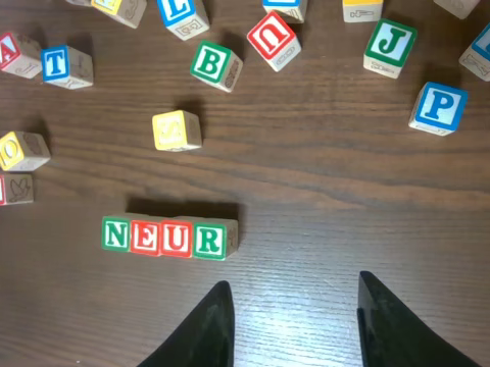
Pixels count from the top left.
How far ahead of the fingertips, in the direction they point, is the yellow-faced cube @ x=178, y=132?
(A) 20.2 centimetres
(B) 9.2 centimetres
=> A
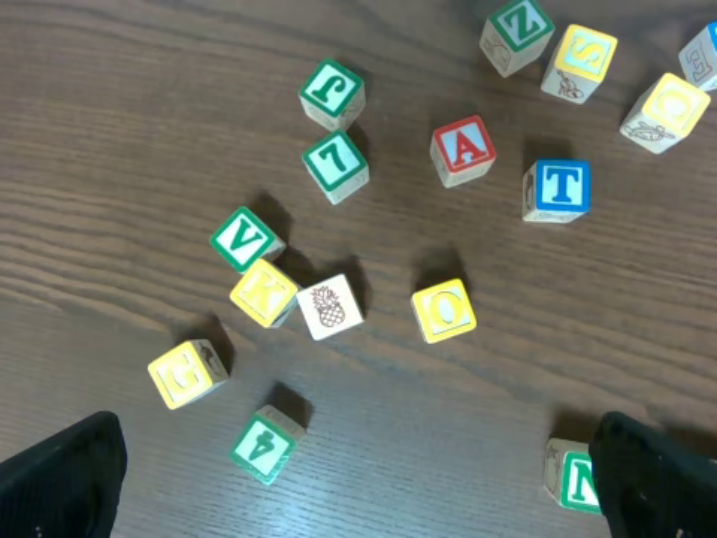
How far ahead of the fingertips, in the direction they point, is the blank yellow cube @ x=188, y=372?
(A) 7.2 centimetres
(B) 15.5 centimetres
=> B
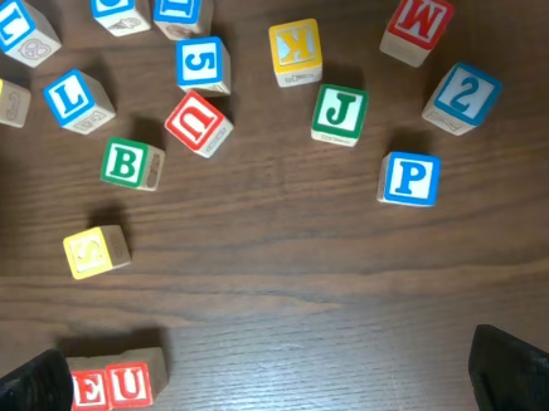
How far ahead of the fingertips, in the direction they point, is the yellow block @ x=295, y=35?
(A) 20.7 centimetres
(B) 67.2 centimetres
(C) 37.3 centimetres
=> A
